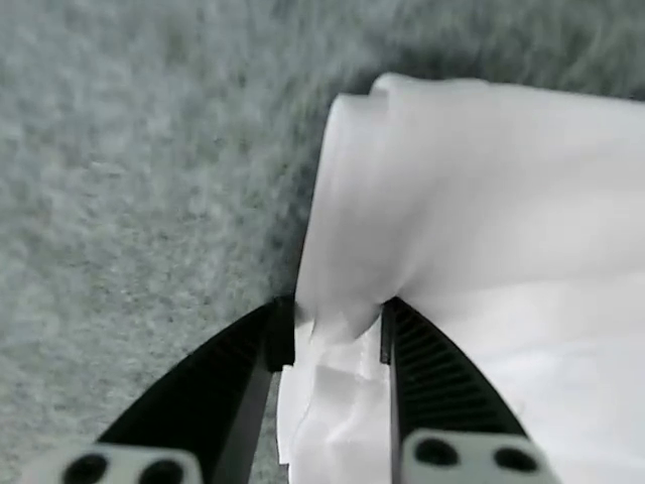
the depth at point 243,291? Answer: Point 243,291 sits about 11.9 centimetres away.
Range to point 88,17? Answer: I'd estimate 7.7 centimetres.
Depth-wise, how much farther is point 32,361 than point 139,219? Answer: It's 3.0 centimetres farther away.
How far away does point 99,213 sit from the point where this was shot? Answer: The depth is 10.2 centimetres.
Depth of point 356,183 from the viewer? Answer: That's 9.8 centimetres.
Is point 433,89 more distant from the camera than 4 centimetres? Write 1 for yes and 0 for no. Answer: 1
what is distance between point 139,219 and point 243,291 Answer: I get 3.2 centimetres.
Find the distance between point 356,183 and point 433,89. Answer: My estimate is 2.4 centimetres.
